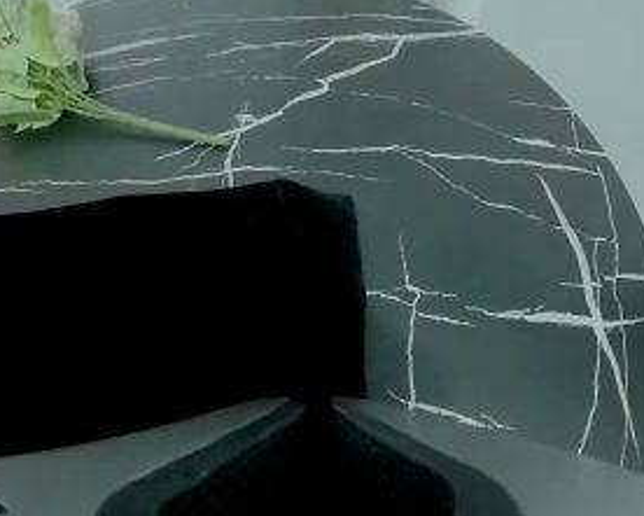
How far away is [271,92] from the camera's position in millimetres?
212

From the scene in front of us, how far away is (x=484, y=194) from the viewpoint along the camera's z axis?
0.523 feet

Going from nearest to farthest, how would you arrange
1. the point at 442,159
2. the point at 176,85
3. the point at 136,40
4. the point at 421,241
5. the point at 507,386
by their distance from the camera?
the point at 507,386 < the point at 421,241 < the point at 442,159 < the point at 176,85 < the point at 136,40

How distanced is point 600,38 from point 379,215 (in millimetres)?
640

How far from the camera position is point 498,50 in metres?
0.242

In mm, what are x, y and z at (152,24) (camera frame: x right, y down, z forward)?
(-176, -238, 298)

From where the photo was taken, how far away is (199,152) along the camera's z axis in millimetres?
183

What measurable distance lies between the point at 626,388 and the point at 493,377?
5.7 cm

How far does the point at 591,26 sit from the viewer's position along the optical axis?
0.432 m

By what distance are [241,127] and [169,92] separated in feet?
0.254

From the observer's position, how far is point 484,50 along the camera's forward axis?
9.47 inches

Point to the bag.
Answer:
(45, 304)

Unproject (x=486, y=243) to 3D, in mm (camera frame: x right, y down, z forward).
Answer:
(71, -5, 145)

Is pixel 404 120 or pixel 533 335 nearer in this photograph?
pixel 533 335

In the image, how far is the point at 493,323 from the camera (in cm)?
12.6

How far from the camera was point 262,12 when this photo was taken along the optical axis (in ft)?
0.953

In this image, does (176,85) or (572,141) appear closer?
(572,141)

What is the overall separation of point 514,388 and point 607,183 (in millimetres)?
134
